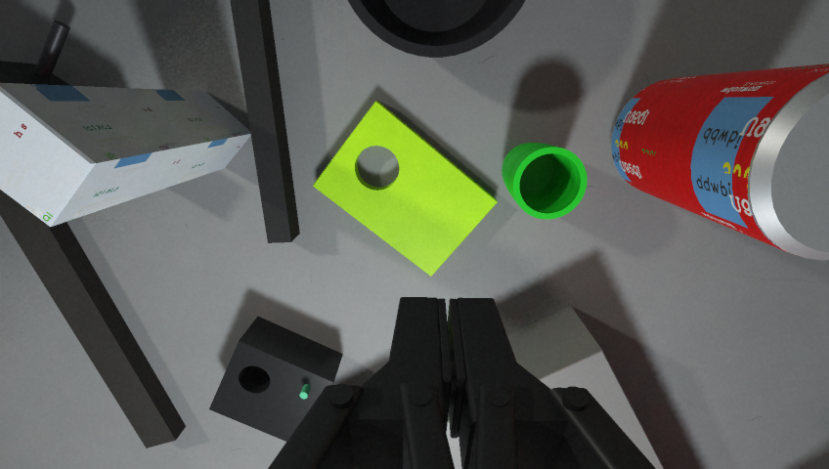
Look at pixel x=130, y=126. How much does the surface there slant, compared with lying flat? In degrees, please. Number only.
90
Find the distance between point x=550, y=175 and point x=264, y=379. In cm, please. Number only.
22.7
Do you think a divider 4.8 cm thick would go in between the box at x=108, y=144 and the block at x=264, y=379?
Yes.
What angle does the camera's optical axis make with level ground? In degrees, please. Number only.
73
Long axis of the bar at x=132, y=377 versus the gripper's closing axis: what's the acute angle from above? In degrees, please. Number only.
70
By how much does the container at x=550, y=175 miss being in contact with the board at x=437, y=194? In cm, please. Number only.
0.9
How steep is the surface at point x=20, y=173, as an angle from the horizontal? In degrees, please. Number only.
0
